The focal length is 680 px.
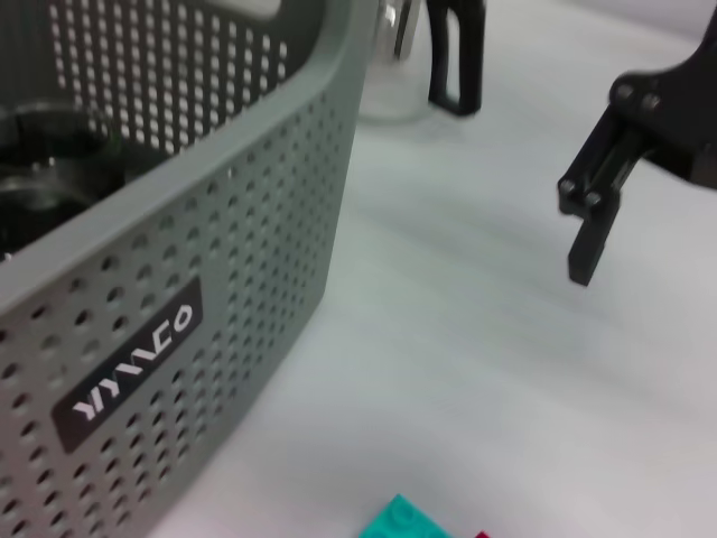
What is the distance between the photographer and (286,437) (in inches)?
11.81

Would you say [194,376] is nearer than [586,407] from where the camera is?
Yes

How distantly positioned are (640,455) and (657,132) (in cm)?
15.4

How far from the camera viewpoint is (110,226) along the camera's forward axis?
0.493 feet

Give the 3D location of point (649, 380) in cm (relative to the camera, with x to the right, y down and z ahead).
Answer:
(15.3, 5.5, 35.5)

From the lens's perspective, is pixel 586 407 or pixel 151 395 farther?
pixel 586 407

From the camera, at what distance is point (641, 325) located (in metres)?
0.386

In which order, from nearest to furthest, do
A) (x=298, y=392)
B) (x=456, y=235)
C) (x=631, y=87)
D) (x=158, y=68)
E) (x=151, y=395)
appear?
1. (x=151, y=395)
2. (x=631, y=87)
3. (x=298, y=392)
4. (x=158, y=68)
5. (x=456, y=235)

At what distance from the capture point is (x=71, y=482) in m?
0.187

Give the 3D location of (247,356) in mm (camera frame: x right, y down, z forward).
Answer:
(-41, 33, 269)

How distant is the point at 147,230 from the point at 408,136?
0.370 m

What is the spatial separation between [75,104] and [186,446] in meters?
0.238

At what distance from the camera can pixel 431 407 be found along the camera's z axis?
323 mm

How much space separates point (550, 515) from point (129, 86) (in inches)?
12.03

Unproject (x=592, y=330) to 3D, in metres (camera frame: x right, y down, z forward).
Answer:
(0.133, 0.031, 0.378)

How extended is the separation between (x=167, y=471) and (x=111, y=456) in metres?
0.042

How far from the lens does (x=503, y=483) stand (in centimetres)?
29.7

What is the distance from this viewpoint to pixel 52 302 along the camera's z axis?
0.152m

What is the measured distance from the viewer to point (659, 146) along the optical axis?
0.251m

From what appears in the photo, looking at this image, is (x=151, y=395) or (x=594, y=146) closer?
(x=151, y=395)

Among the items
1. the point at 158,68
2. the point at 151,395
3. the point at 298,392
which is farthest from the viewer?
the point at 158,68

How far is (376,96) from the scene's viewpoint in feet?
1.740

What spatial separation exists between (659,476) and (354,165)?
0.274 meters
